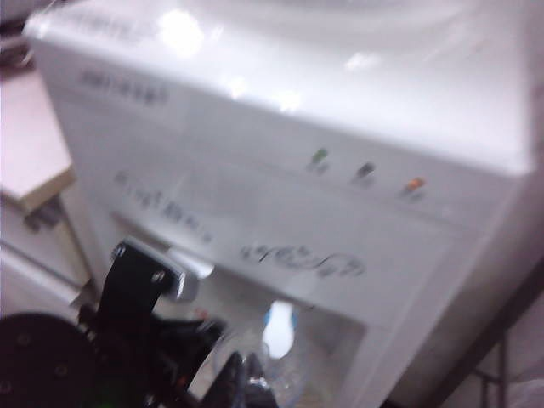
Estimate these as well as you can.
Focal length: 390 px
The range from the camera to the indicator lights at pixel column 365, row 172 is 0.192 m.
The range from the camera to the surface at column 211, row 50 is 0.223 m.
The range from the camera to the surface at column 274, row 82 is 0.200 m.
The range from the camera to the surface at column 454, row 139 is 0.172 m.
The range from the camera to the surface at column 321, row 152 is 0.196 m.
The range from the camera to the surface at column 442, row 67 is 0.225 m.
